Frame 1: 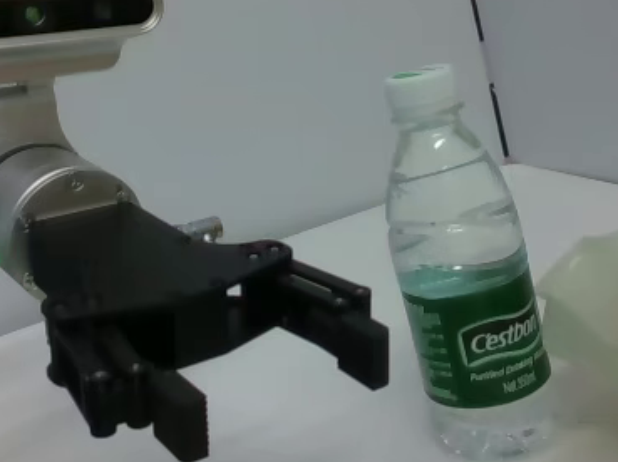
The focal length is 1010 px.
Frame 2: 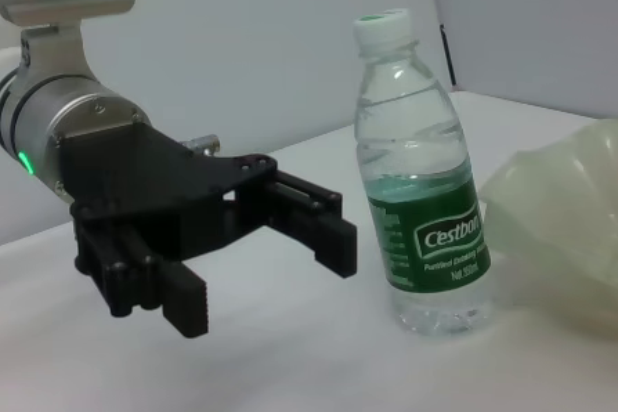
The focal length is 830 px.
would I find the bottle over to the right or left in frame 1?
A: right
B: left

A

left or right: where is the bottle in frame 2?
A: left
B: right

B

